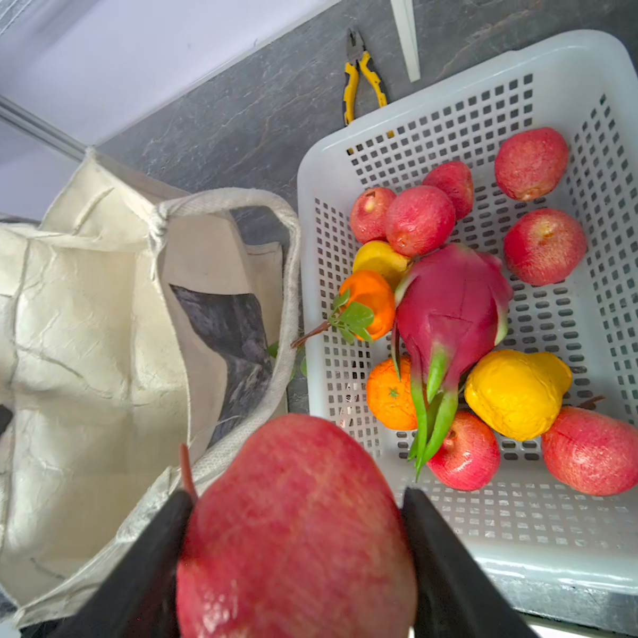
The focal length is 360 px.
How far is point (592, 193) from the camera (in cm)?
29.2
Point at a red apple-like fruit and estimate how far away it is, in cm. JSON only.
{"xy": [297, 559], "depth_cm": 7.2}
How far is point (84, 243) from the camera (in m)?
0.34
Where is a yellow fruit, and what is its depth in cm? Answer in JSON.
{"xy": [517, 386], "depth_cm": 26.3}
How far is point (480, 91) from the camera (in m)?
0.30
